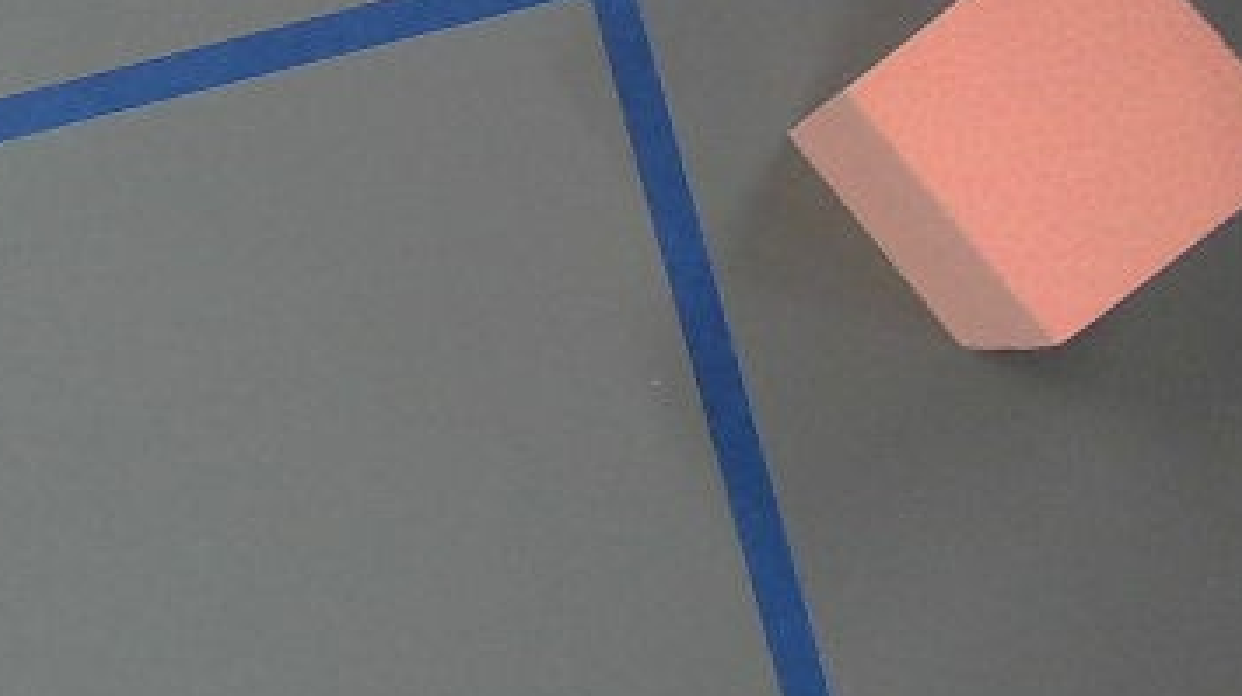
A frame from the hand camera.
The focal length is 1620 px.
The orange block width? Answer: 79 mm
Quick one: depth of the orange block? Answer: 307 mm
